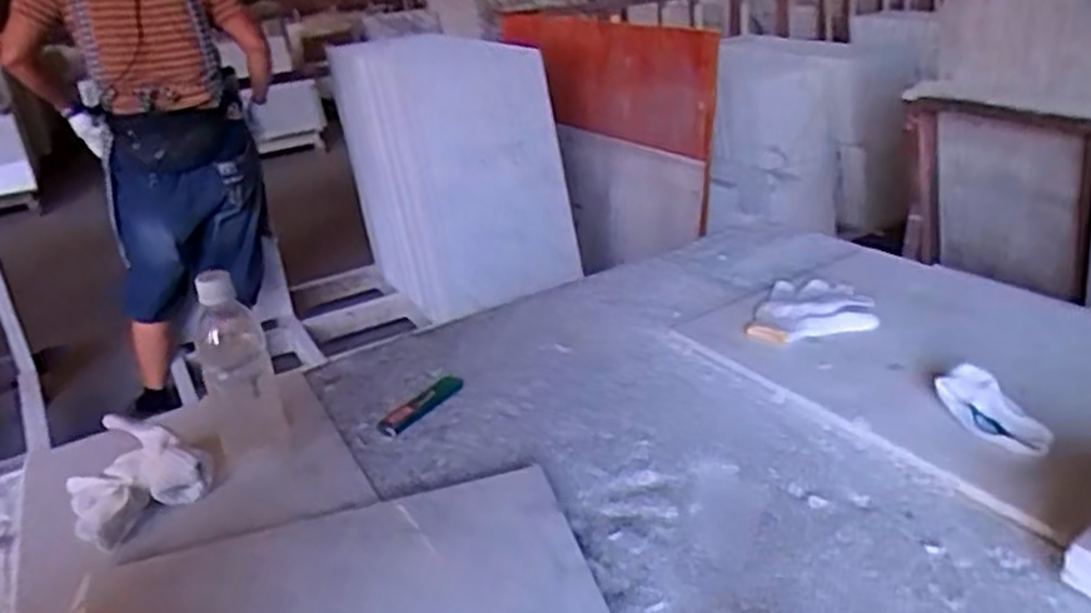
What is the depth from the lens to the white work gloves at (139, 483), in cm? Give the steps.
Edge pixels: (171, 430), (100, 549)
True span across the line of sight ~ 13.2 cm
Span in pixels = sqrt((171 - 100)**2 + (549 - 430)**2) = 139 px
Focal length ~ 790 px
Distance from the camera = focal length * true span / span in pixels = 790 * 13.2 / 139 = 75.0 cm
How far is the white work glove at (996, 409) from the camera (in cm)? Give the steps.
Edge pixels: (952, 368), (1042, 456)
True span across the line of sight ~ 12.1 cm
Span in pixels = sqrt((1042 - 952)**2 + (456 - 368)**2) = 126 px
Distance from the camera = focal length * true span / span in pixels = 790 * 12.1 / 126 = 75.9 cm
